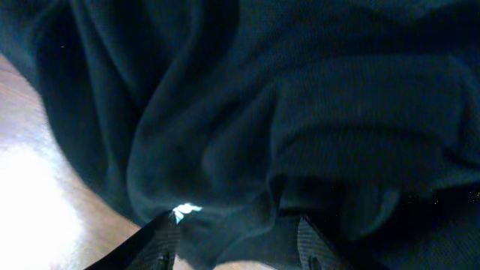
<question>What move do the gripper fingers need, in their own frame, to reach the dark fabric @ 219,100 in cm?</question>
<answer>left: 0.8, up: 4.1, forward: 2.8</answer>
